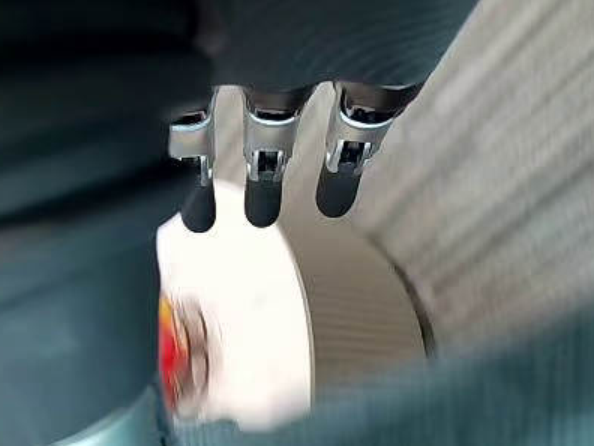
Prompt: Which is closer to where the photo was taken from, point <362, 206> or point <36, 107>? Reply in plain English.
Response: That's point <36, 107>.

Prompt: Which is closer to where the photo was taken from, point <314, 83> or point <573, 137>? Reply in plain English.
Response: That's point <314, 83>.

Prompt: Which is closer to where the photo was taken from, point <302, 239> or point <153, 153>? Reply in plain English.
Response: That's point <153, 153>.

